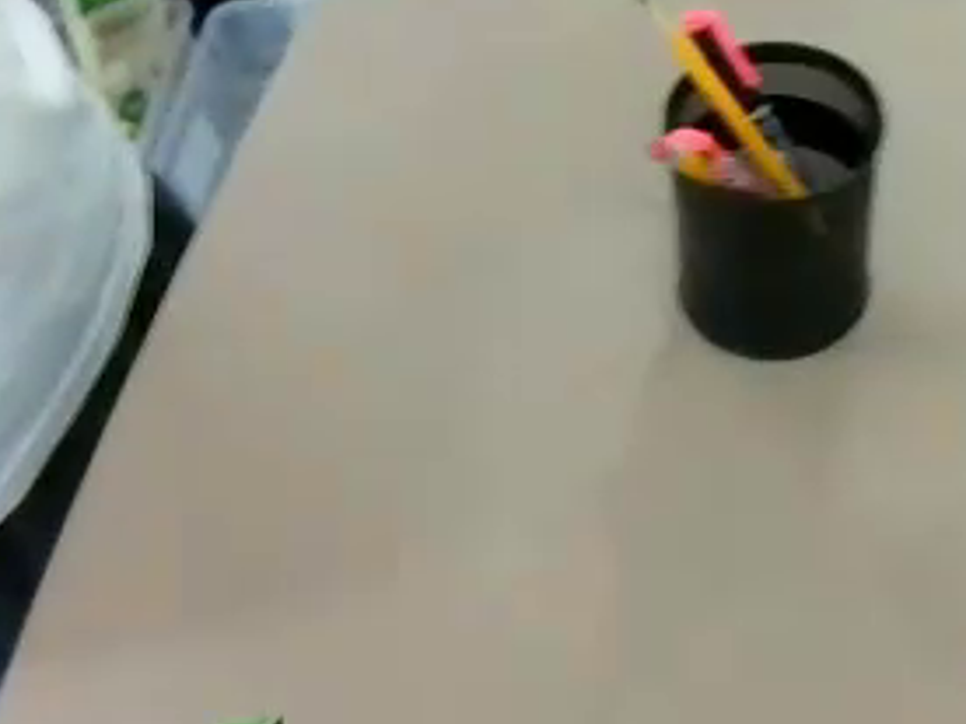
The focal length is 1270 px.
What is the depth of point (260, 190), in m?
0.604
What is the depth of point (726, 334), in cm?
51.5
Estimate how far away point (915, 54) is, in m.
0.611
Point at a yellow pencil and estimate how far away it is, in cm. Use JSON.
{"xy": [705, 82], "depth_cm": 46.8}
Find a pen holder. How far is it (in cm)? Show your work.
Pixel: (775, 278)
Opposite edges: (675, 190), (870, 210)
Size in the image = sqrt((870 - 675)^2 + (210 - 190)^2) = 196 px
Real size: about 7.3 cm
Distance from the camera = focal length * real size / size in the image = 1270 * 7.3 / 196 = 47.3 cm
